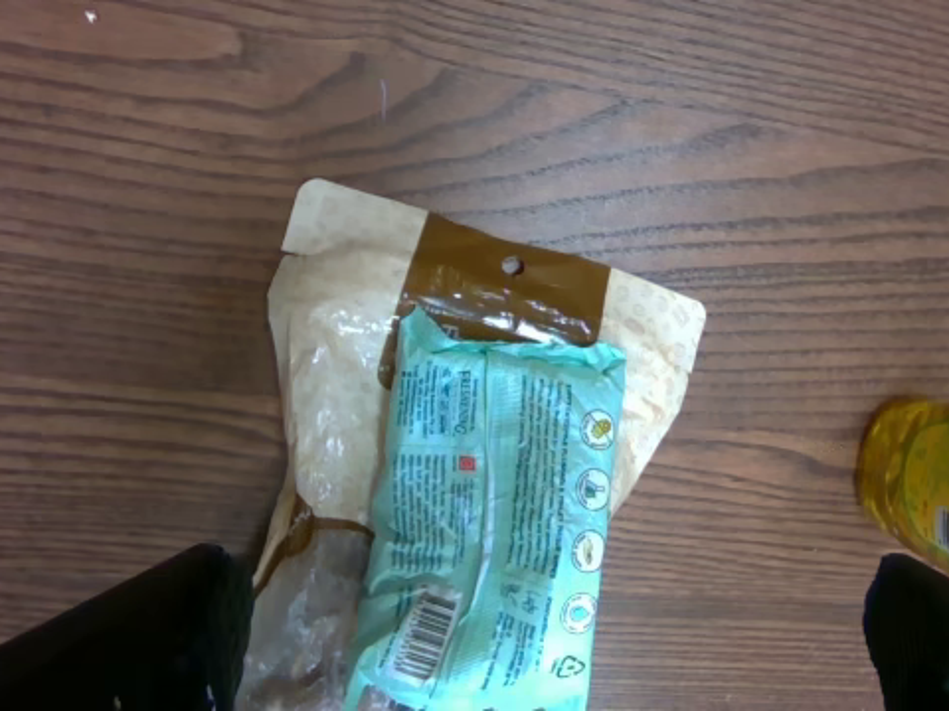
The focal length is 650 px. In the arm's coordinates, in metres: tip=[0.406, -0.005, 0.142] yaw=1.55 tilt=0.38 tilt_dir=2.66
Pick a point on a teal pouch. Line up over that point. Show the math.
Teal pouch: pixel (505, 407)
Going straight down, the gripper lands at: (485, 424)
Offset right in the picture ≈ 0.007 m
Offset up in the picture ≈ 0.005 m
Picture right, in the arm's axes = (cos(yaw), sin(yaw)) = (cos(1.55), sin(1.55)) = (0.021, 1.000)
Picture up, in the arm's axes = (-sin(yaw), cos(yaw)) = (-1.000, 0.021)
Move = offset right × picture right + offset up × picture up = 0.007 × (0.021, 1.000) + 0.005 × (-1.000, 0.021) = (-0.005, 0.007) m
New position = tip + move = (0.406, -0.005) + (-0.005, 0.007) = (0.401, 0.002) m
Distance to move = √((-0.005)² + 0.007²) = 0.009 m
Already lined up (within 0.02 m)? 0.009 < 0.02, so yes
